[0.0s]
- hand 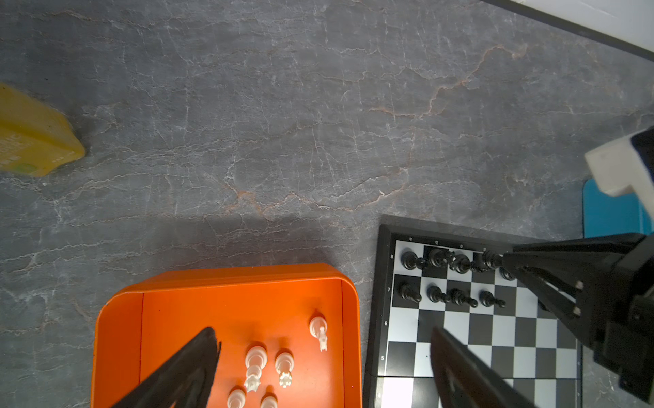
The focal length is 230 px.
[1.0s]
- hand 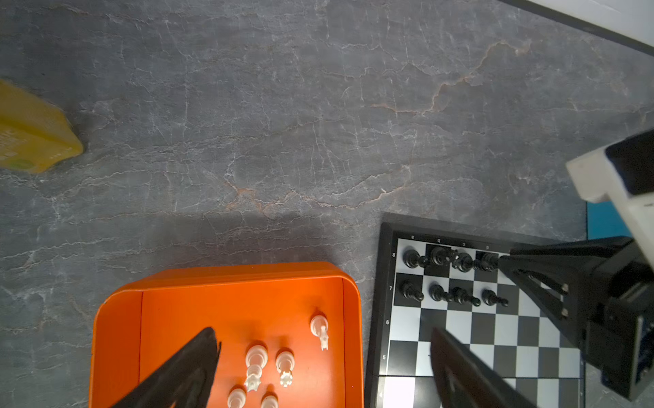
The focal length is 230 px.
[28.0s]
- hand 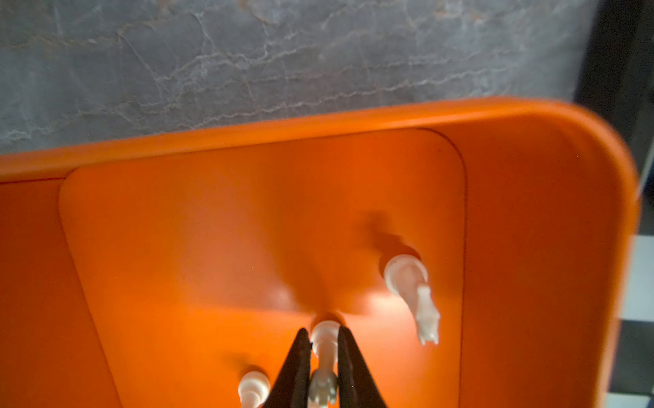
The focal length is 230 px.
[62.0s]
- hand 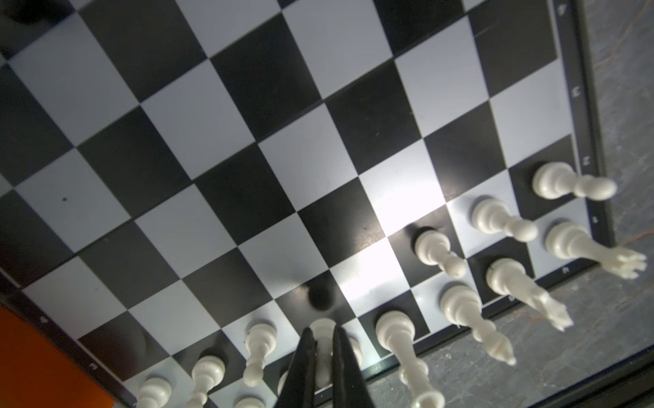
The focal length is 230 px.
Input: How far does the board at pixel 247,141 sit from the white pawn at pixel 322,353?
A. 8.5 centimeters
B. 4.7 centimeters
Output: A
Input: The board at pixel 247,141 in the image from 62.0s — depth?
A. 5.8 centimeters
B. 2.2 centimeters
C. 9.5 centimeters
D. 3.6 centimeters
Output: C
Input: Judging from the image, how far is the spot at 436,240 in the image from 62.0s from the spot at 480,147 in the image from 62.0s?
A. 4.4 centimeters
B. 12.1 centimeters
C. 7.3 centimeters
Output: A
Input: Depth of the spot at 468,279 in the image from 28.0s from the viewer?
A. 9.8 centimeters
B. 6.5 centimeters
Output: A
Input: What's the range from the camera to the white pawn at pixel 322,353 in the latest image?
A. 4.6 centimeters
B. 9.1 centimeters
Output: B
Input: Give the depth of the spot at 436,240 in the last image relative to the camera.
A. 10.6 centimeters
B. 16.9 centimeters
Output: A
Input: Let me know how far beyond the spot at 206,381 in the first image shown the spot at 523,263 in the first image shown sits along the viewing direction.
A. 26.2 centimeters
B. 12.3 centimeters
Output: B
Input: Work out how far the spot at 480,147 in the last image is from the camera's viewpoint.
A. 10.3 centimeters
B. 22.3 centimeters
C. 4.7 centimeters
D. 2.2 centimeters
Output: A
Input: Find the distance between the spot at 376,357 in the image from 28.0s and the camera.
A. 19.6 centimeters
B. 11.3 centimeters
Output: B
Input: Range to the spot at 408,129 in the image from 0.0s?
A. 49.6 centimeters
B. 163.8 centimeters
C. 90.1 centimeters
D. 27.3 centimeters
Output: D
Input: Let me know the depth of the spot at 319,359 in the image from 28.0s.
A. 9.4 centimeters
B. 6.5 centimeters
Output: A
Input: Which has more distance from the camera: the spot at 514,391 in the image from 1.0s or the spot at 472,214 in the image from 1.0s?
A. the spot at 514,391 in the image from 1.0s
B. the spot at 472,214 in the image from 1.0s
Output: B
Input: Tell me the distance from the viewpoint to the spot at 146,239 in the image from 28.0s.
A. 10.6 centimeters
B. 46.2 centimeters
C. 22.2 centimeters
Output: A
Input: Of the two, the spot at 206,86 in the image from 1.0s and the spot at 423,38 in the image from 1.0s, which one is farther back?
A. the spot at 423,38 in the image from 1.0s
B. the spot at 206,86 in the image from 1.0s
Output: A
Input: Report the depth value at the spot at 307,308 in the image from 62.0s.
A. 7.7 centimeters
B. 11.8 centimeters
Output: B
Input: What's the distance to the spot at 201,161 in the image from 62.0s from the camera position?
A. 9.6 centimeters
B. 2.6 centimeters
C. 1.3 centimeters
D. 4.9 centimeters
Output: A
